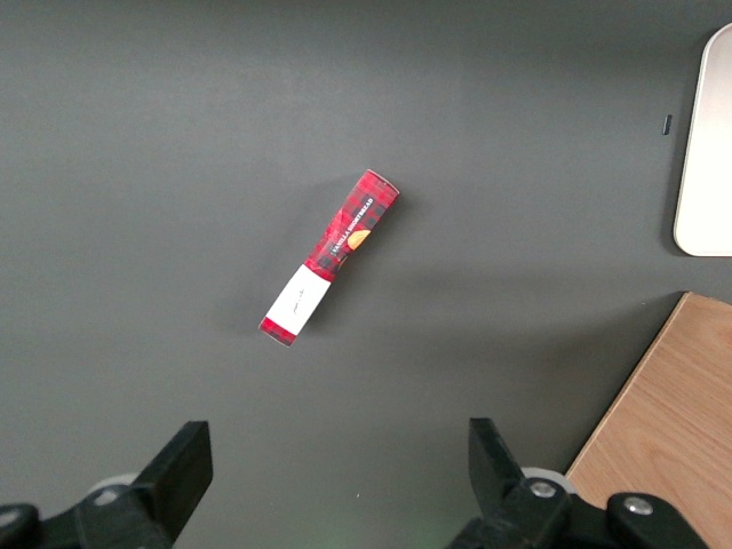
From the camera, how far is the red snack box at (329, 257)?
47.7 centimeters.
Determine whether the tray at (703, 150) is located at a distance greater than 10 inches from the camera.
yes
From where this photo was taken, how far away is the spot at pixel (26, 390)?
It's about 59.2 centimeters away.
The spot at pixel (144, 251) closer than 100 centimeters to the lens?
yes
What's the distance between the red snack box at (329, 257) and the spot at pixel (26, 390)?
It's about 46.6 centimeters.
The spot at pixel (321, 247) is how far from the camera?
The spot at pixel (321, 247) sits about 47.4 centimeters away.
